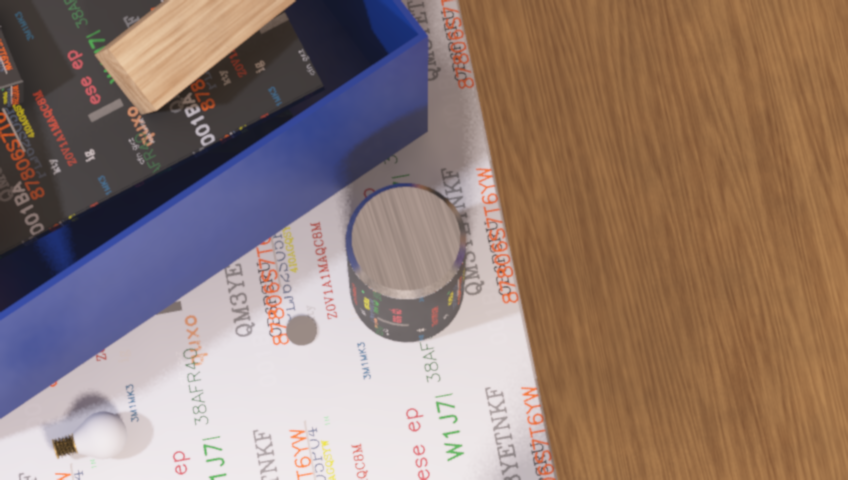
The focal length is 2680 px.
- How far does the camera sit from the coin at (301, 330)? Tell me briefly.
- 1.72 m.
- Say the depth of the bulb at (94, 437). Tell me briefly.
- That's 1.67 m.
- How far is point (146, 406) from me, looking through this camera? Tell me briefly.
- It's roughly 1.71 m from the lens.
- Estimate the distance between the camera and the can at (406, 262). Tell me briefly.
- It's roughly 1.62 m from the lens.
